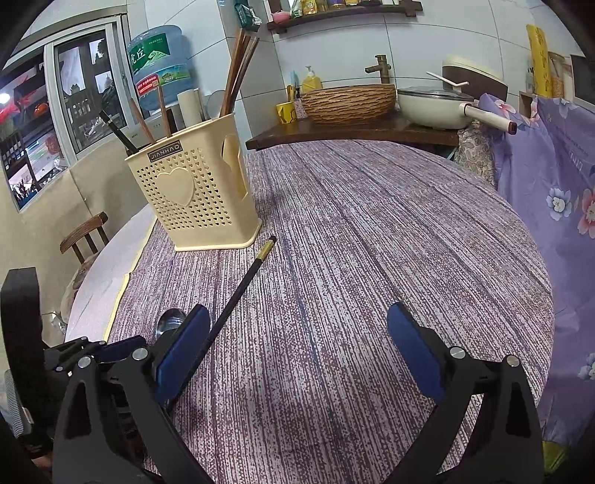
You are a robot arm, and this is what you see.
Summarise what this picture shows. A gripper reaches over a table with a streaked purple-and-white cloth, where a cream utensil holder stands near a dark stick and a spoon, with a woven basket and a white pan on a wooden counter behind.
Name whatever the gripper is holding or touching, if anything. A dark chopstick-like stick
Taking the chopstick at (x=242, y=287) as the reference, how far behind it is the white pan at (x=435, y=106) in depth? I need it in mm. Depth difference is 278 millimeters.
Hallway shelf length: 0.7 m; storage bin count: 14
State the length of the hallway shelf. The hallway shelf is 0.7 m long.
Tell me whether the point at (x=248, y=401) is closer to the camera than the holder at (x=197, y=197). yep
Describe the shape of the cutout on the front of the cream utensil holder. The cutout design on the front is shaped like a heart.
